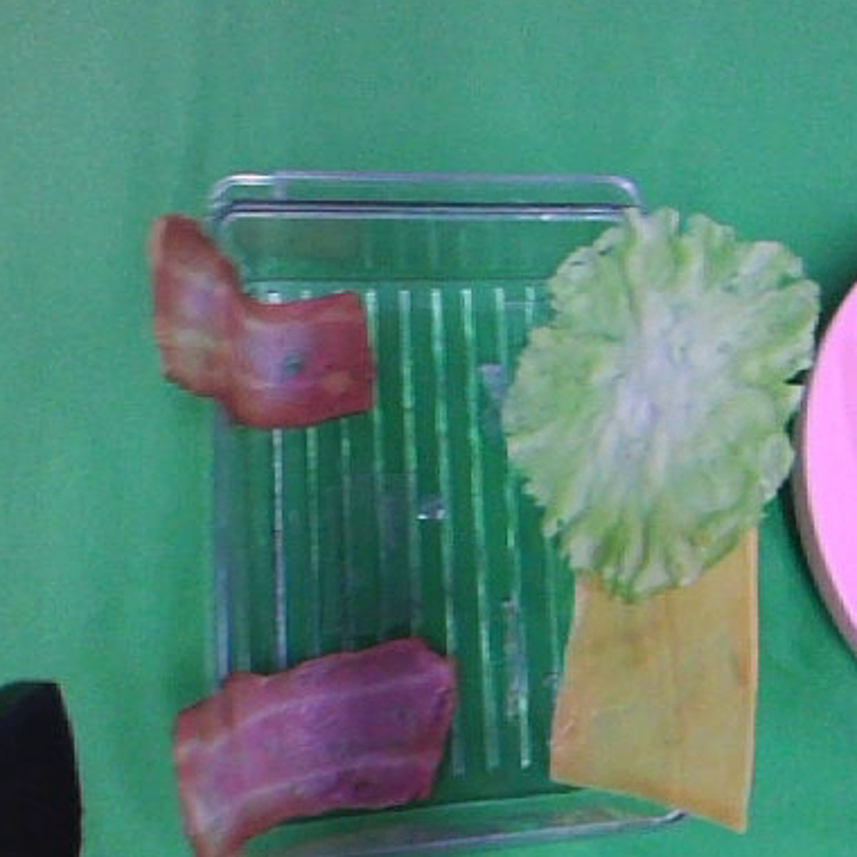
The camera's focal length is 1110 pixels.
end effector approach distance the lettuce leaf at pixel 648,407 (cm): 21.7
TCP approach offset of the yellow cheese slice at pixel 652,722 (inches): 7.0
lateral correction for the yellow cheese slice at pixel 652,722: right
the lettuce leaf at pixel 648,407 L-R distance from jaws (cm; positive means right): +4.3
